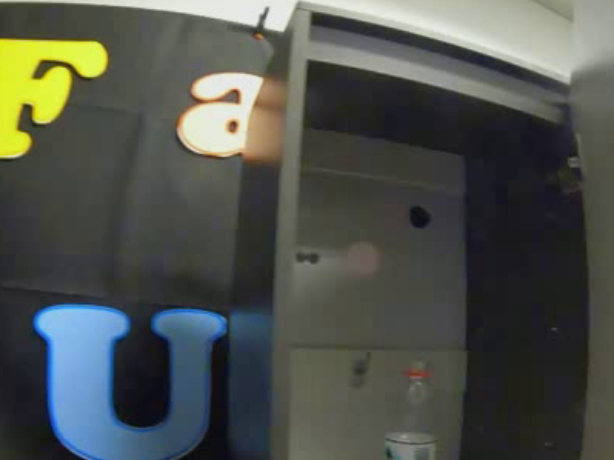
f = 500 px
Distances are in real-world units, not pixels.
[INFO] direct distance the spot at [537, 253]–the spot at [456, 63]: 0.303m
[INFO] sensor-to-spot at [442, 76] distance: 0.550m
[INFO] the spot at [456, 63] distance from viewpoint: 0.562m
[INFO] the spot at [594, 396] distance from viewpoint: 0.440m
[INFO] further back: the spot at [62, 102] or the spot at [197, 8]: the spot at [197, 8]
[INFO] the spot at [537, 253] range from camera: 0.618m
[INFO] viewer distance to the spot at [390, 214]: 0.777m
